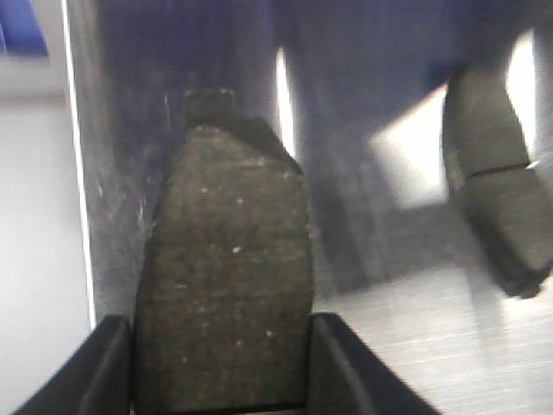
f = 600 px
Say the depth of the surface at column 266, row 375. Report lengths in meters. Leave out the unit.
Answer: 0.115
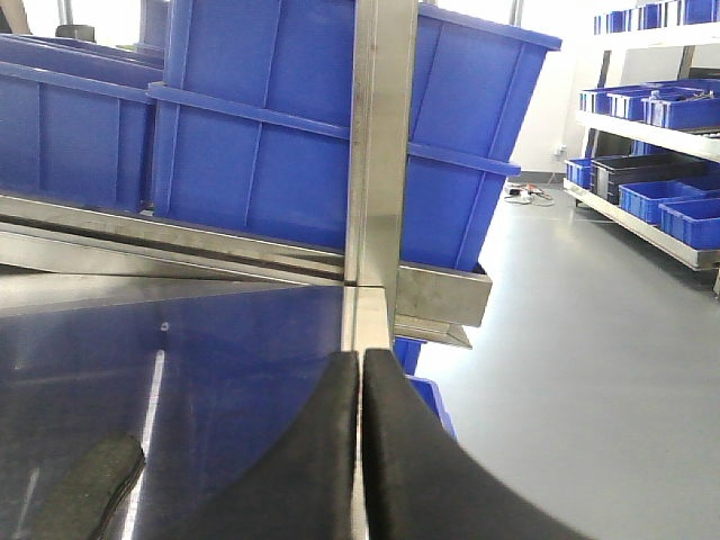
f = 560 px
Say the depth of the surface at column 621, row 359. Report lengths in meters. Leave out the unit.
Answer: 2.229
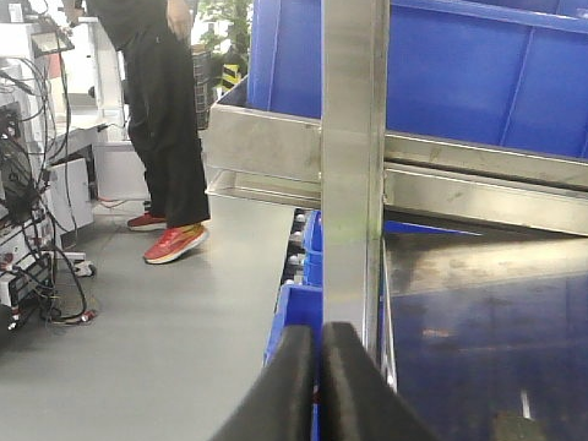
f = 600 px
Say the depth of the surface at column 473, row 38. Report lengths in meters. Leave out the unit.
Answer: 0.697
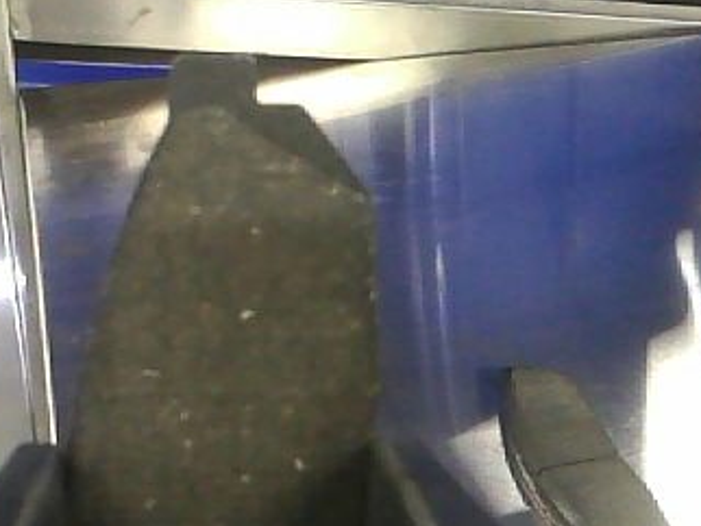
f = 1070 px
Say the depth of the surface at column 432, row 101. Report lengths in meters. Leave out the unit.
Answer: 0.656
